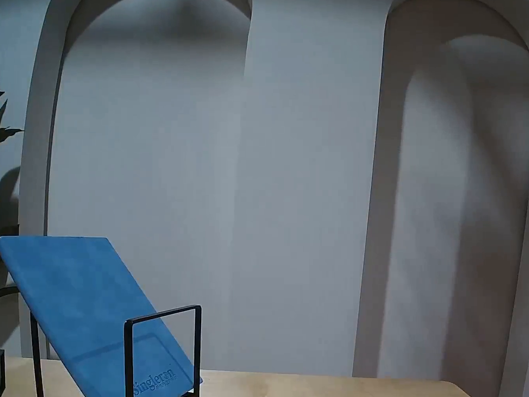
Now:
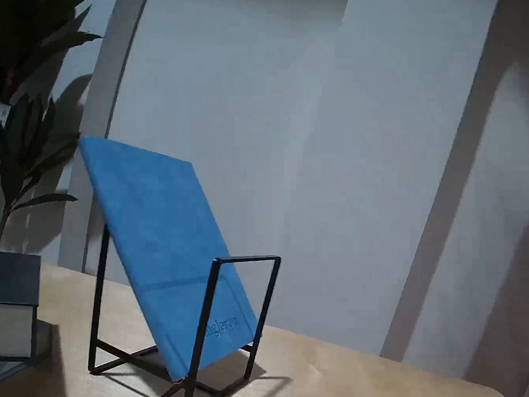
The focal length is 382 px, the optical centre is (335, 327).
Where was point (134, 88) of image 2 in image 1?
[63, 171]
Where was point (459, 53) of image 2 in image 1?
[361, 76]
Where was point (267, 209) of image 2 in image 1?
[213, 260]
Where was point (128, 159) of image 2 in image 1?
[43, 249]
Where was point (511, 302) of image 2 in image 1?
[466, 296]
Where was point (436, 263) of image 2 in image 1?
[387, 275]
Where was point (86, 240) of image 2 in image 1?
hidden
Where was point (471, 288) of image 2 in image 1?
[426, 291]
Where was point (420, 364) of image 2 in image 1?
[390, 374]
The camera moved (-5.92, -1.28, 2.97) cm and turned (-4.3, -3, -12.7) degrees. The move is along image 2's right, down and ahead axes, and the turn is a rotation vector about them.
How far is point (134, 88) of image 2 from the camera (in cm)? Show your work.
Match in image 1: (63, 171)
Lens distortion: too large to triangulate
Depth ≈ 135.4 cm
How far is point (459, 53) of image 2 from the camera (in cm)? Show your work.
Match in image 1: (361, 76)
Lens distortion: too large to triangulate
Depth ≈ 121.0 cm
